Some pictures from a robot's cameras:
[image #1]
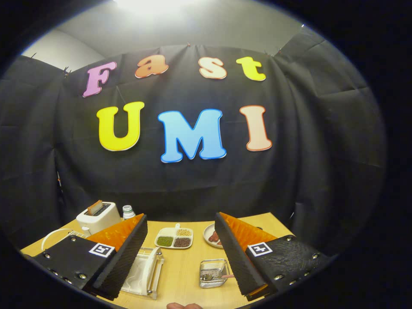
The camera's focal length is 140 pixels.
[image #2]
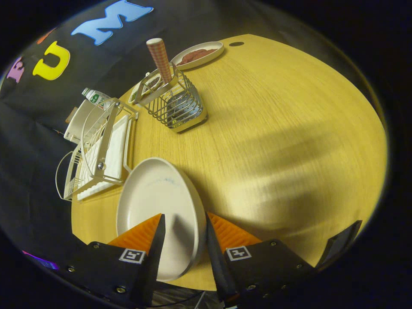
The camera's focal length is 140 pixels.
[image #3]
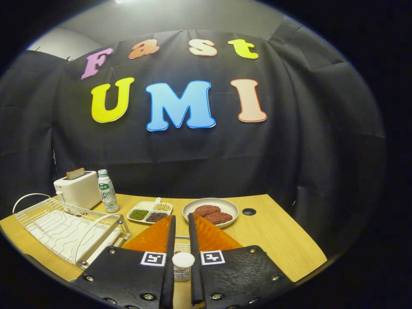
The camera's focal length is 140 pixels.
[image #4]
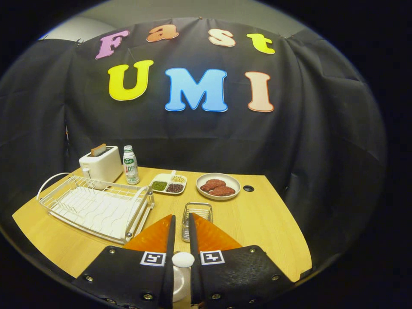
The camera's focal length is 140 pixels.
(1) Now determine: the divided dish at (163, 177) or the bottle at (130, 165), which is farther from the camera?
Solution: The divided dish
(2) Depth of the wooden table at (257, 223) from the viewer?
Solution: About 407 millimeters
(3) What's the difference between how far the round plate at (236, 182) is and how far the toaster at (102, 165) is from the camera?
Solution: About 172 millimeters
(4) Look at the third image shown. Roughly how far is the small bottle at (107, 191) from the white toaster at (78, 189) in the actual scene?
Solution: About 128 millimeters
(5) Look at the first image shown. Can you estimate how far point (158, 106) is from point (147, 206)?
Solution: About 640 millimeters
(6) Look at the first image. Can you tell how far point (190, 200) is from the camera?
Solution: About 728 millimeters
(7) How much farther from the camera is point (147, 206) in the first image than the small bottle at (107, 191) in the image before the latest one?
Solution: 281 millimeters
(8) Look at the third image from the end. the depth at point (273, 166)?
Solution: About 151 millimeters
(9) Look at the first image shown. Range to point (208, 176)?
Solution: About 740 millimeters
